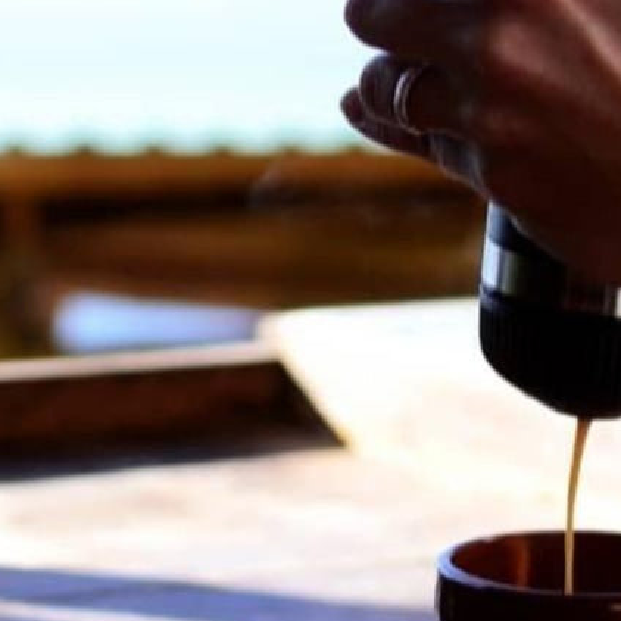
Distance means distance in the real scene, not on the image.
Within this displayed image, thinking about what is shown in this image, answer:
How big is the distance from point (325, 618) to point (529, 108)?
602 mm

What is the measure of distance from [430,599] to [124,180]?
312 centimetres

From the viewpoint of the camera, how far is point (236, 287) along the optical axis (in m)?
4.35

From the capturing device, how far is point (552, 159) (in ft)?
1.87

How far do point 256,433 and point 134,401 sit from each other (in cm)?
10

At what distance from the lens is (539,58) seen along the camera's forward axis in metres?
0.56

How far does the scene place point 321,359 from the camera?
166 cm

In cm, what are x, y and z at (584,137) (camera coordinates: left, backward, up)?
(-7, -56, 4)

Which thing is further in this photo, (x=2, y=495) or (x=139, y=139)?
(x=139, y=139)

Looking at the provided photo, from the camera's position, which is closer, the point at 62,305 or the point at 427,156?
the point at 427,156

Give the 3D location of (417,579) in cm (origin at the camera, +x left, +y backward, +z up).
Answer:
(-6, -121, -15)

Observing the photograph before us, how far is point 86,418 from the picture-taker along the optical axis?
1.66 m

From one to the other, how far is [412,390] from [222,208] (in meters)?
3.03

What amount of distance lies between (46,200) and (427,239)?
2.65 feet

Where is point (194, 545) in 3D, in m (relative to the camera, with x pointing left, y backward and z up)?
(0.07, -1.30, -0.14)

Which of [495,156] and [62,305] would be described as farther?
[62,305]

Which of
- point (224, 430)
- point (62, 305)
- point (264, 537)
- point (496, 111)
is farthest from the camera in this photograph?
point (62, 305)

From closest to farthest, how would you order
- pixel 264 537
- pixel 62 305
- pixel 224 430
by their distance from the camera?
pixel 264 537 < pixel 224 430 < pixel 62 305

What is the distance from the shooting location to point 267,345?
177 cm

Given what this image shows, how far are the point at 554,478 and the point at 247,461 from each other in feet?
0.80

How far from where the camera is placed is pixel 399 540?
1.31 metres

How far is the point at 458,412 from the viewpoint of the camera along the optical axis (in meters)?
1.51

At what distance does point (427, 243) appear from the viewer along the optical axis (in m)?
4.52
